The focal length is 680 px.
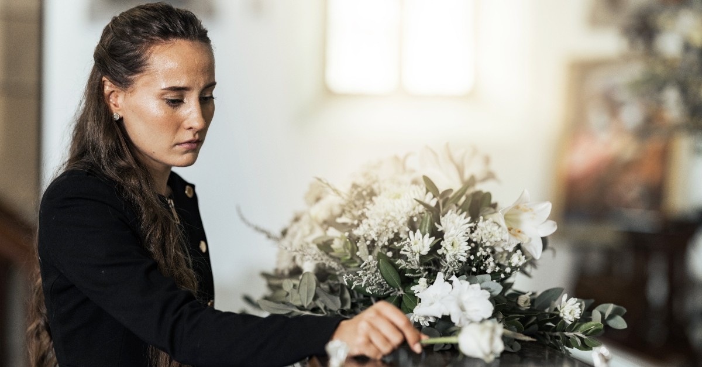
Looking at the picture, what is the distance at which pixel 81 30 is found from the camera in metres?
2.80

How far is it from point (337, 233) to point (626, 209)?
3579 millimetres

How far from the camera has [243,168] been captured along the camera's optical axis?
9.71 ft

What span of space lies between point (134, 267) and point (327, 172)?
2115 millimetres

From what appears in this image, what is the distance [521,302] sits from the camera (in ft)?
4.13

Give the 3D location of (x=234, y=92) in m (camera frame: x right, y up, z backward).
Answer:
(-0.50, 0.39, -2.96)

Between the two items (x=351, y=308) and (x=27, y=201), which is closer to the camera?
(x=351, y=308)

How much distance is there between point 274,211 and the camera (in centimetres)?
302

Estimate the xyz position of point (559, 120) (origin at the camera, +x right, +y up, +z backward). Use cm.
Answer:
(129, 39, -424)

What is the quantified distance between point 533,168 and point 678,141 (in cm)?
138

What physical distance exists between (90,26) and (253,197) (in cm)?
97

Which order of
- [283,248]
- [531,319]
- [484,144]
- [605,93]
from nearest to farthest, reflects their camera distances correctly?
1. [531,319]
2. [283,248]
3. [484,144]
4. [605,93]

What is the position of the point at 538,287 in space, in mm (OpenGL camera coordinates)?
(1087, -603, -3957)

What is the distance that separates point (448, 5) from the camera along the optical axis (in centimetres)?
355

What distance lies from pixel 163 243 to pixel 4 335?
1954 mm

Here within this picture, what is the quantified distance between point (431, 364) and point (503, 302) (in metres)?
0.27

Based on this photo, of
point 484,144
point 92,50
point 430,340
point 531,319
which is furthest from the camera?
point 484,144

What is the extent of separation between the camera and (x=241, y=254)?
117 inches

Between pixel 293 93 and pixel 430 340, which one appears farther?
pixel 293 93

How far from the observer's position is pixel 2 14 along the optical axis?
2.77 metres

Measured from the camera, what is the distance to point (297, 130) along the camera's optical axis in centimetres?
311

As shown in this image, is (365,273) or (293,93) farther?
(293,93)

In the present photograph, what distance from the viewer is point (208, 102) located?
136 cm
